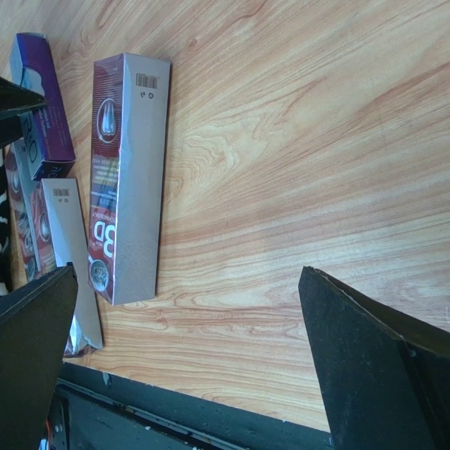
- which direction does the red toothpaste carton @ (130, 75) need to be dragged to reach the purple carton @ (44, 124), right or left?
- left
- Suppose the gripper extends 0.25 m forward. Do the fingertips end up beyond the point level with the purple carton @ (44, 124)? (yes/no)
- no
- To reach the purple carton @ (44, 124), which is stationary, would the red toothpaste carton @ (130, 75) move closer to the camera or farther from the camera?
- farther
